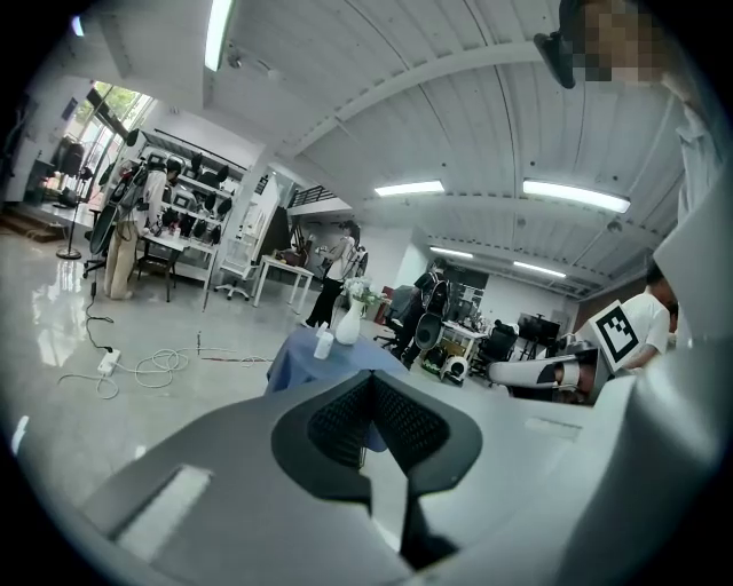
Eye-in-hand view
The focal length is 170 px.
Query: depth of pixel <478, 215>
Answer in a sentence.
Result: The estimated depth of pixel <478, 215> from the camera is 274 centimeters.
Query: Need the farther of pixel <462, 317> and pixel <440, 292> from the camera. Answer in a sentence.
Result: Of the pair pixel <462, 317> and pixel <440, 292>, the one farther out is pixel <462, 317>.
Query: Looking at this photo, what's the depth of pixel <372, 256>? Tell me briefly.
Result: Pixel <372, 256> appears at a camera distance of 488 centimeters.
Query: Report the depth value at pixel <249, 324>. Answer in a sentence.
Result: The distance from the camera to pixel <249, 324> comes out to 173 centimeters.
Query: How far does pixel <436, 300> lie from the point of view of this shot? Answer in a sentence.
Result: From the viewpoint of this photo, pixel <436, 300> is 212 centimeters away.
Query: Taking 470 centimeters as the threshold, is pixel <241, 219> beyond it from the camera? (yes/no)
Result: No.
